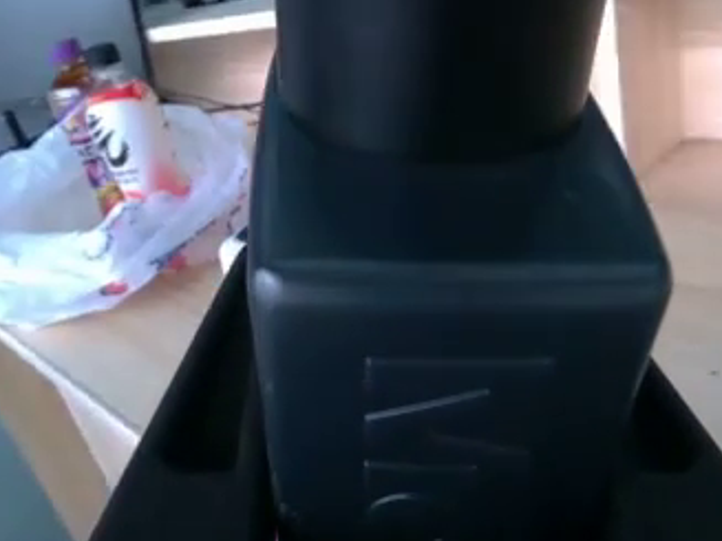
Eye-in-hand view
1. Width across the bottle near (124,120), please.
roughly 6.7 cm
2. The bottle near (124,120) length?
I'd say 13.0 cm.
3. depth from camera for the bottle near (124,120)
About 60.4 cm from the camera.
